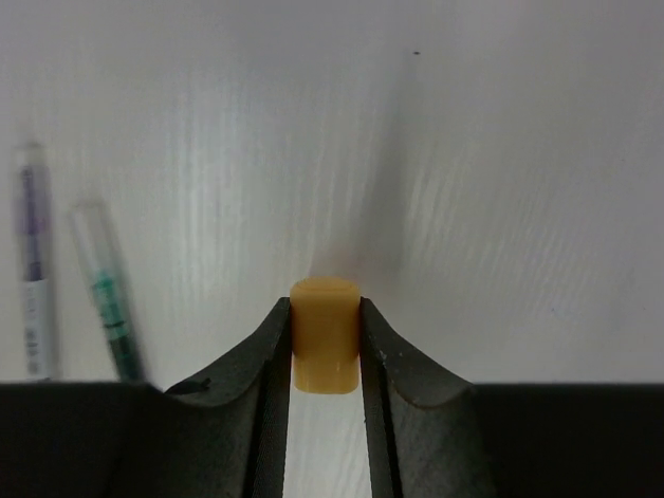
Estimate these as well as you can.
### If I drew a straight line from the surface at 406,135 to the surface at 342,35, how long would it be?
1.6 inches

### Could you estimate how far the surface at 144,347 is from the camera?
7.2 inches

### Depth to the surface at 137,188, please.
6.3 inches

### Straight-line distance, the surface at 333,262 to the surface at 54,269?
4.7 inches

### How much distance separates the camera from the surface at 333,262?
6.5 inches

